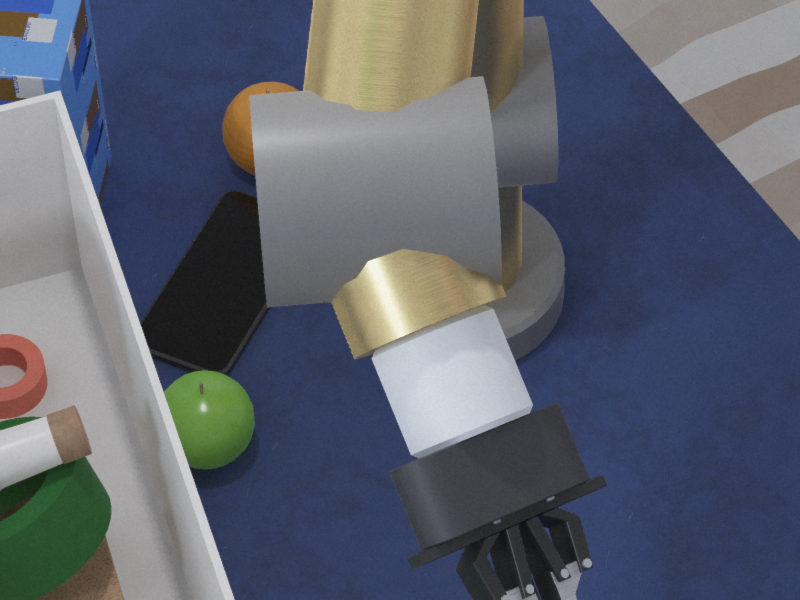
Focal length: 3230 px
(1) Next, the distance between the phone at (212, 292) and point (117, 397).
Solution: 0.3 ft or so.
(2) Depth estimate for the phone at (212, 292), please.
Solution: It's 6.9 ft away.
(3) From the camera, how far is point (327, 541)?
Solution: Its depth is about 6.5 ft.
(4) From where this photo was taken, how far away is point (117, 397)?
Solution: Roughly 6.8 ft.
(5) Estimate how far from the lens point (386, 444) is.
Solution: Roughly 6.7 ft.
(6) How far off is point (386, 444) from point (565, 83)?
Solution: Looks like 1.1 ft.
